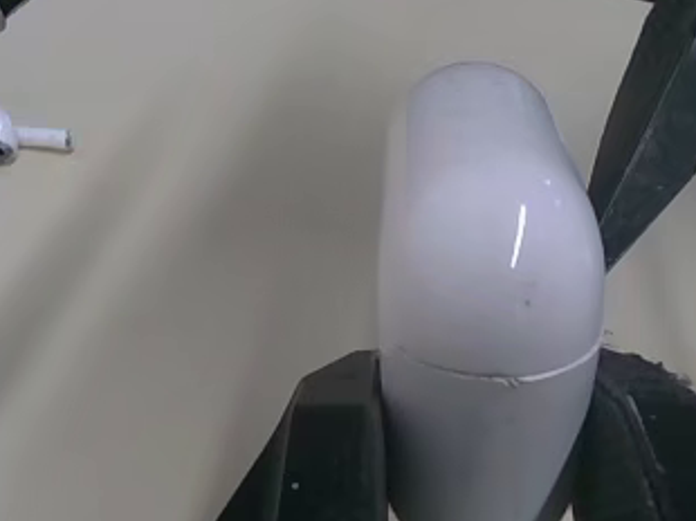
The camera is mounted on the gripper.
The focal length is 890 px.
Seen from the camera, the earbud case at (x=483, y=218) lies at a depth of 72 millimetres.
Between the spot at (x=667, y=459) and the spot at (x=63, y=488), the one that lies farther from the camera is the spot at (x=63, y=488).
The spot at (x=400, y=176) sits 82 millimetres from the camera.
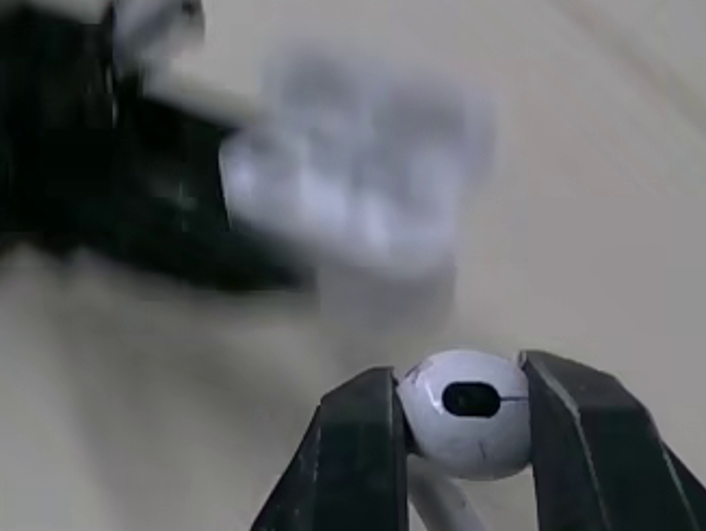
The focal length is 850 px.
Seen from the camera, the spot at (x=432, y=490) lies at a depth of 98 millimetres.
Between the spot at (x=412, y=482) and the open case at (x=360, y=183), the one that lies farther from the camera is the open case at (x=360, y=183).
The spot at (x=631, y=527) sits 65 millimetres from the camera.
